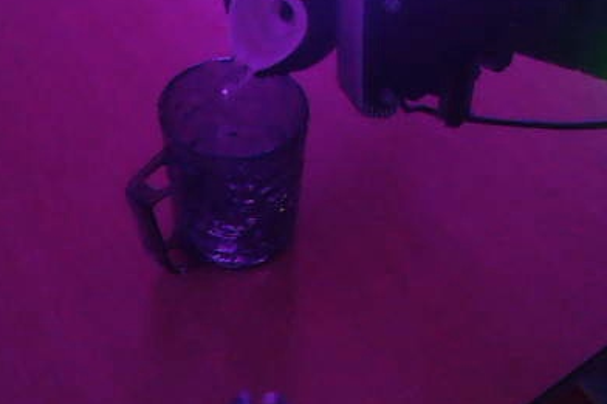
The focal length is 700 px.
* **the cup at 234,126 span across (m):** 0.077
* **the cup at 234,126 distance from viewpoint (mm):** 412
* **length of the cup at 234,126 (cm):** 11.6
